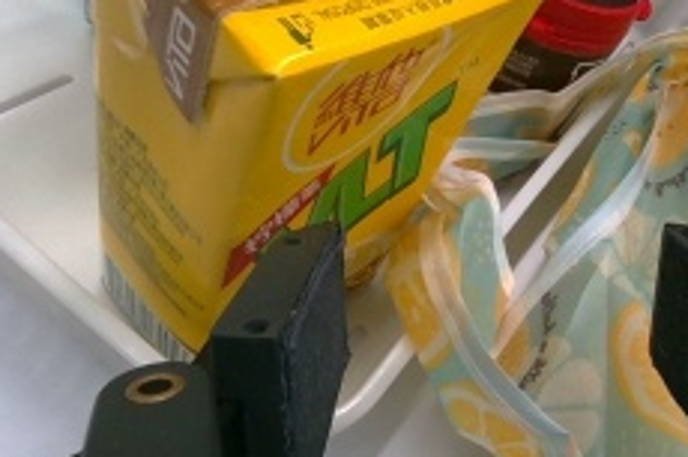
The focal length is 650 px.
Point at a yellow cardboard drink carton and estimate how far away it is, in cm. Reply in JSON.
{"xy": [282, 97], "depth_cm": 8.7}
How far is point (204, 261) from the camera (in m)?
0.117
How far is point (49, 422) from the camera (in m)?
0.151
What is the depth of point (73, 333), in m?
0.163
